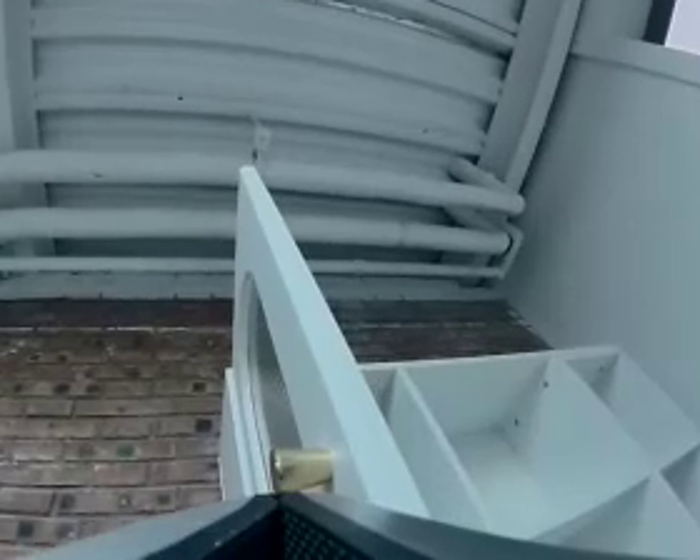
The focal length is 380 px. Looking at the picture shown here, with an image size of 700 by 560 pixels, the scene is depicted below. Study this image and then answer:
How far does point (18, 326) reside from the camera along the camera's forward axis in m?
0.804

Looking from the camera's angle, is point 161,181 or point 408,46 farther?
point 408,46

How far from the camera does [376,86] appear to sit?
137.2 centimetres

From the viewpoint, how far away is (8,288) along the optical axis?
889mm

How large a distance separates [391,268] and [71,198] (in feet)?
3.666

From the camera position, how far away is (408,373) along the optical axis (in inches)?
25.69

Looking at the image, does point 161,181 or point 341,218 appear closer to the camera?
point 161,181

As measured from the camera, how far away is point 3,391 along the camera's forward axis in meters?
0.623

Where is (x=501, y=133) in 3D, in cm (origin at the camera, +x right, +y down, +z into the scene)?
(64.9, -61.5, 156.5)

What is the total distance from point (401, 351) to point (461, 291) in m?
0.611

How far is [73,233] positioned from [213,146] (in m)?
0.600

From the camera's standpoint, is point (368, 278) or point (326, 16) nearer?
point (326, 16)

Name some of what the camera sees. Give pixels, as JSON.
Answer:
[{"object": "knob", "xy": [306, 471]}, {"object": "door", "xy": [306, 343]}]

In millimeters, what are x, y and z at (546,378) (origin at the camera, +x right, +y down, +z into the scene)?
(444, 210, 811)

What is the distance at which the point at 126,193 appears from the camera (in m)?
1.069

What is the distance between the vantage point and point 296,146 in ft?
4.524

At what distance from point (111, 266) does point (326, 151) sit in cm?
89.4

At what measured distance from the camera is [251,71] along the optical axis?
3.868 feet
